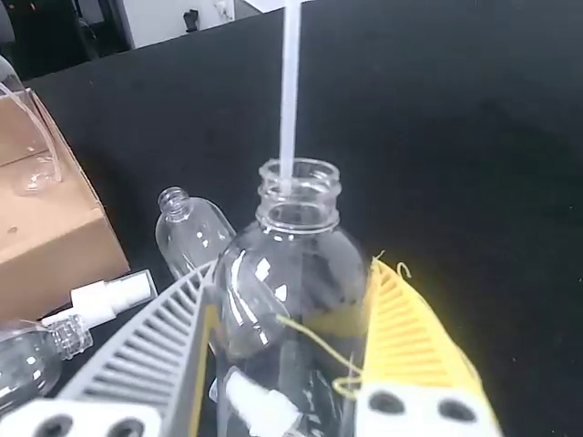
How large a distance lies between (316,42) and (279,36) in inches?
1.88

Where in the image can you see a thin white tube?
[289,91]

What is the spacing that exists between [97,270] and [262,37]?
1.205 ft

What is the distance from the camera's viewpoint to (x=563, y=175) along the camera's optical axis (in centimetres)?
31.8

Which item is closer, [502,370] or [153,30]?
[502,370]

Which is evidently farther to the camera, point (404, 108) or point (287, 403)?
point (404, 108)

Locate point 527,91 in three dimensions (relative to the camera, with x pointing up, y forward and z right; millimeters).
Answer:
(116, 401, 239)

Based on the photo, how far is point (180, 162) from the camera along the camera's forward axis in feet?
1.126

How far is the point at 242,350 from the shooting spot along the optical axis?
10.9 cm

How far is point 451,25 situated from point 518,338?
41.8 cm

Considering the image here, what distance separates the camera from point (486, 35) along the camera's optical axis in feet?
1.596

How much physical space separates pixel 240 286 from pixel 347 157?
0.814ft

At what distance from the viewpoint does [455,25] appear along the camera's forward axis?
0.508 metres

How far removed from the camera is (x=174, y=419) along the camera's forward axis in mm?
77

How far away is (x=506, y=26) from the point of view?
50.3 cm

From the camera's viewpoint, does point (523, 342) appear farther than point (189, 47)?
No

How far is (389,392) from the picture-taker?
77 millimetres

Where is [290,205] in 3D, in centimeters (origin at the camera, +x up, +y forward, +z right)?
(0.2, 10.4, 0.2)
